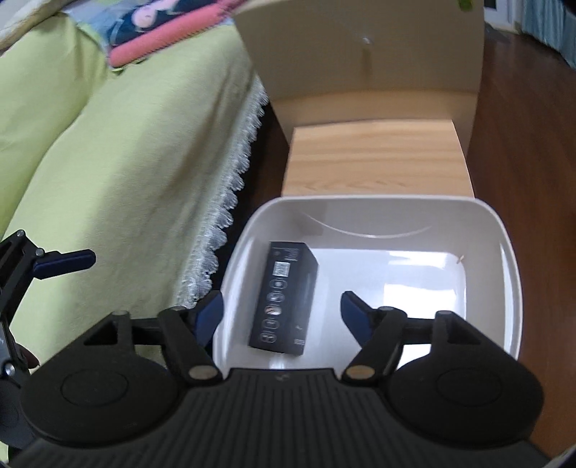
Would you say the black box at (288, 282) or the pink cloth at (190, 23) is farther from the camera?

The pink cloth

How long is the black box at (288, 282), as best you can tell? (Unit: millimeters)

124 millimeters

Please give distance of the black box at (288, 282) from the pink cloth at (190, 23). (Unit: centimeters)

82.4 centimeters

